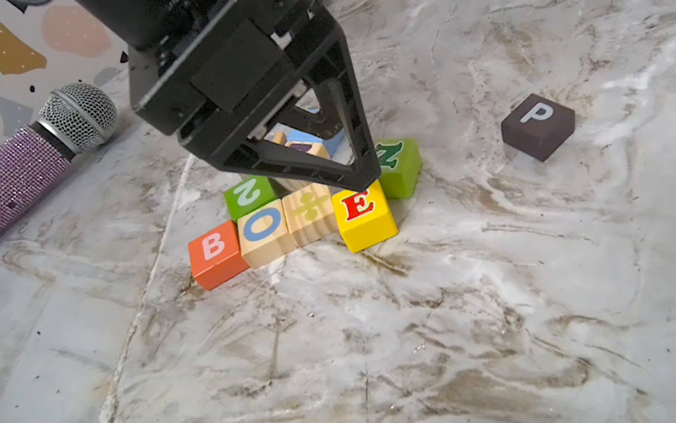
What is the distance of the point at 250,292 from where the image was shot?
272mm

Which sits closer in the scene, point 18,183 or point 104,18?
point 104,18

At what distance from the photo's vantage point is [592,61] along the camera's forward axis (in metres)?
0.281

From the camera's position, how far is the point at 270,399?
8.81 inches

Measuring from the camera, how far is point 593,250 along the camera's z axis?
202 millimetres

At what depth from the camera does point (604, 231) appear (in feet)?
0.677

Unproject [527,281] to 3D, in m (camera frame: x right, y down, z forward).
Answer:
(0.091, 0.031, 0.207)

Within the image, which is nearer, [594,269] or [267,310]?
[594,269]

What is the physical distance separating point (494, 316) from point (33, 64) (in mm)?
574

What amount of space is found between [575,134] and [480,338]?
0.131 meters

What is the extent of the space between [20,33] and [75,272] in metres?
0.331

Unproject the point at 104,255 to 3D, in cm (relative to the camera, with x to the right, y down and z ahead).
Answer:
(-15.7, 3.1, 34.8)

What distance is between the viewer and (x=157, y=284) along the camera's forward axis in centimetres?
30.7

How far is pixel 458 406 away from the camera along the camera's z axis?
0.605 ft

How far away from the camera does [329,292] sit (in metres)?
0.250

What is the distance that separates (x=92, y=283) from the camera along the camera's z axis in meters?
0.334

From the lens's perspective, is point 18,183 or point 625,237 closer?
point 625,237

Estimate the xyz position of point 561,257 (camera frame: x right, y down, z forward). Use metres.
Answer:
(0.108, 0.021, 0.207)

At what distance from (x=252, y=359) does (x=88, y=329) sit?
12.4 cm

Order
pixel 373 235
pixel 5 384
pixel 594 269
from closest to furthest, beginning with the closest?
1. pixel 594 269
2. pixel 373 235
3. pixel 5 384

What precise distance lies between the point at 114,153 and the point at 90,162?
0.023 m

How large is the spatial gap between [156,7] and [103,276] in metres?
0.222

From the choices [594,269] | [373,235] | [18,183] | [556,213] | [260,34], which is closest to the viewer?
[260,34]
